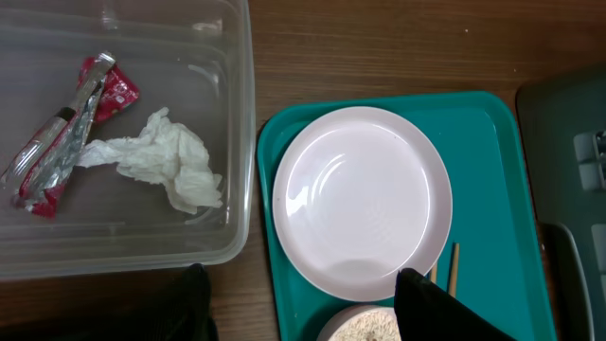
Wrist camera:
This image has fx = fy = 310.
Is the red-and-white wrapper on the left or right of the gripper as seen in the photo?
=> left
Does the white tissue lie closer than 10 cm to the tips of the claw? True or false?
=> false
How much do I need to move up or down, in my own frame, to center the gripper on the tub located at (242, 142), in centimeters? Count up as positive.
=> +0.3
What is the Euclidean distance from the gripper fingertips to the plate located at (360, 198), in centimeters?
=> 22.4
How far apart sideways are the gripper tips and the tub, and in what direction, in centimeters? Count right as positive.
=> -3.8
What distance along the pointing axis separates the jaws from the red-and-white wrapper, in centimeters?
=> 13.7
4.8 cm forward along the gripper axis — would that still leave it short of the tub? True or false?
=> true
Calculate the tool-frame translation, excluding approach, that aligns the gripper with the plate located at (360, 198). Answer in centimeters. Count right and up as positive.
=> (+5.7, -9.0)
